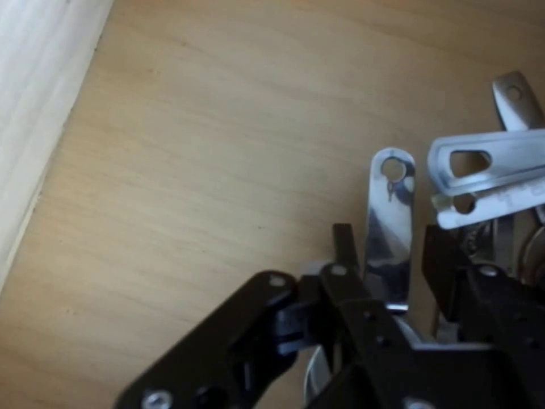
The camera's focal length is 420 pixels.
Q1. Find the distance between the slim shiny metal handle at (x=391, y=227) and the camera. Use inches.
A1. 6.3

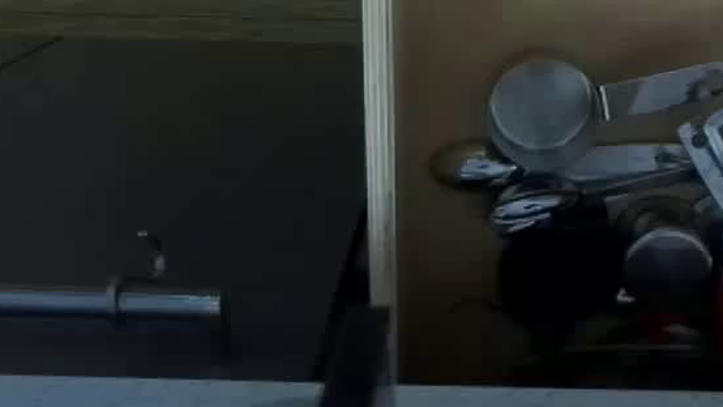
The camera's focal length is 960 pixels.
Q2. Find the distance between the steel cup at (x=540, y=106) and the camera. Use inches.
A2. 18.6

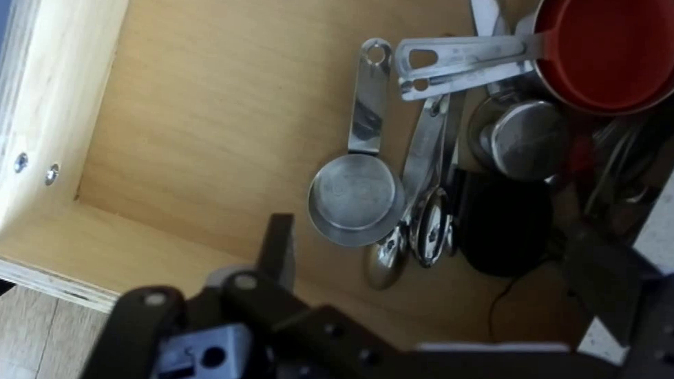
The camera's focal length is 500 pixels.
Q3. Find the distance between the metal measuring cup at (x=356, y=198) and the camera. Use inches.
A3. 12.0

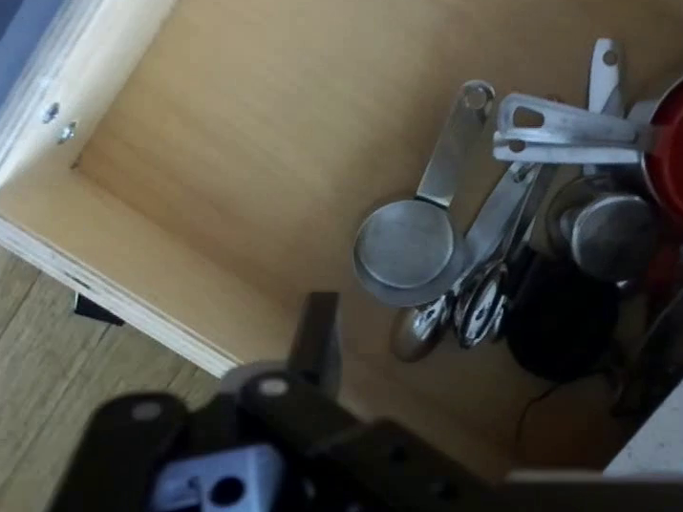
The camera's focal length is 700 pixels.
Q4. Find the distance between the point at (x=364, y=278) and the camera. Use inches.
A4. 14.4

